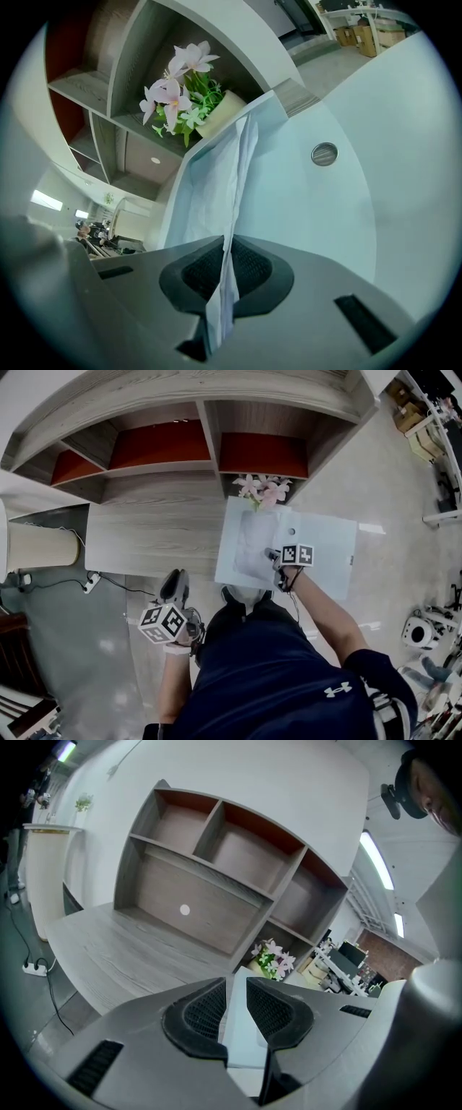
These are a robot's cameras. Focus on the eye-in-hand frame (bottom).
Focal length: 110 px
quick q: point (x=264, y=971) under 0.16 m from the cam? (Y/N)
N

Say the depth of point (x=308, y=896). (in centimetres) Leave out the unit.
44.4

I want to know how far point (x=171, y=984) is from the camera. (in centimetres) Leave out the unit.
27.5

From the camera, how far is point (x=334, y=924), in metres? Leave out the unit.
2.888

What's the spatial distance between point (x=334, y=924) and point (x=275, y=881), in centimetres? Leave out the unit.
407.2

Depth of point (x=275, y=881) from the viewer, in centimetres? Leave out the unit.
40.4

